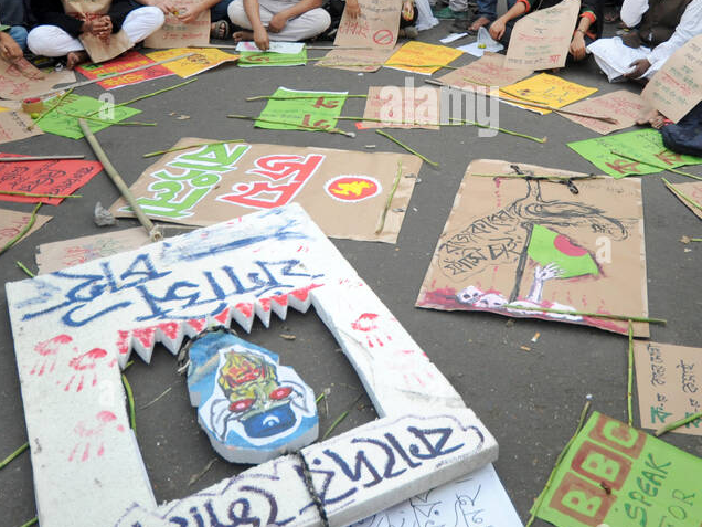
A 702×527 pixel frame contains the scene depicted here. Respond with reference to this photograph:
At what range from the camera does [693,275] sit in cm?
344

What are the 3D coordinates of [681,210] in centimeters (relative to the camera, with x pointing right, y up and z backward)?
(168, 26, -391)

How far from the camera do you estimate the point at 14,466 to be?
2.77 m

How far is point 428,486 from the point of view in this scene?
2.45 meters

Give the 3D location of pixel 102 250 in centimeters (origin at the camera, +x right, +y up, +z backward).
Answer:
(-110, 7, -373)

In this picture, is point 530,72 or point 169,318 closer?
point 169,318

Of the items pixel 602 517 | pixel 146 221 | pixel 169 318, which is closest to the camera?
pixel 602 517

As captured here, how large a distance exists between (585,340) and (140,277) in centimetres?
178

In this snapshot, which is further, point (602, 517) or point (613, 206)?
point (613, 206)

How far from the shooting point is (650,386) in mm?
2864

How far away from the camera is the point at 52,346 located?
9.94ft

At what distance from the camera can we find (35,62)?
5944 millimetres

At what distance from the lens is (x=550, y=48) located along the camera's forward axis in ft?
18.5

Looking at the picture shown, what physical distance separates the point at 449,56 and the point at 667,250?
2824 mm

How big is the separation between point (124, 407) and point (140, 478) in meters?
0.33

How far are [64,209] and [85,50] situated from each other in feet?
7.51

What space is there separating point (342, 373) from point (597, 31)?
4.16 meters

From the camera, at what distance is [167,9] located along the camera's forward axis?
20.4ft

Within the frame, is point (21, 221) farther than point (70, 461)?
Yes

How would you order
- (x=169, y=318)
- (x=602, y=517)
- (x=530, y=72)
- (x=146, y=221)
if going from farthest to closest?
1. (x=530, y=72)
2. (x=146, y=221)
3. (x=169, y=318)
4. (x=602, y=517)

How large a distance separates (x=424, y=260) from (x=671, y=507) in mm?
1587

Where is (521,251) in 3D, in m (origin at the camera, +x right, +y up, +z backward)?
(0.78, 0.06, -3.60)

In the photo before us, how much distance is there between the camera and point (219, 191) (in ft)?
13.8
